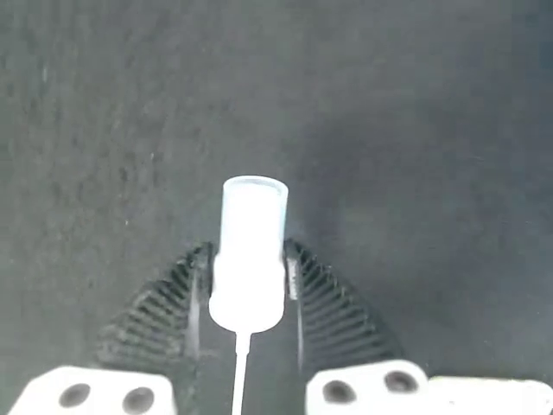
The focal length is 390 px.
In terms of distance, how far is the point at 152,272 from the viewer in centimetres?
17.4

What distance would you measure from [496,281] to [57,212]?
0.652 ft

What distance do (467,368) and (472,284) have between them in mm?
49

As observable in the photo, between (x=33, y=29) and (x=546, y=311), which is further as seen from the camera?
(x=546, y=311)

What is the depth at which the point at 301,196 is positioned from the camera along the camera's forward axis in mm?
167

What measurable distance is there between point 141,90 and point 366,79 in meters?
0.087

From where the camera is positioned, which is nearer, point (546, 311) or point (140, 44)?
point (140, 44)

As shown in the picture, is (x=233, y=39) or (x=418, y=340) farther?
(x=418, y=340)

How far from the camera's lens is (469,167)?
0.168 metres

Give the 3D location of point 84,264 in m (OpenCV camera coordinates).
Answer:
(-0.081, 0.026, 0.170)

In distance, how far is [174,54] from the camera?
0.479 feet

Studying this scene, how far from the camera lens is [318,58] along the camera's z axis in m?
0.149

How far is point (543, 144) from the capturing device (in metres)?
0.166

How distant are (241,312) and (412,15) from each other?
4.86 inches

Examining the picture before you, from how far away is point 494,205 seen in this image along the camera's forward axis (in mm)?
174

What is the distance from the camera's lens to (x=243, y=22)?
144 millimetres

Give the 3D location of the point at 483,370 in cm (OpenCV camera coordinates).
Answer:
(10.9, 8.6, 20.2)

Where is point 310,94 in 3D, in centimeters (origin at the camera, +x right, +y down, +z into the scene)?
(1.5, -4.3, 15.4)

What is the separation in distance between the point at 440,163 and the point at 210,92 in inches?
3.92

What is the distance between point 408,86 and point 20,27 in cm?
14.5

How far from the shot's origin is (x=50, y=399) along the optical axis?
72mm
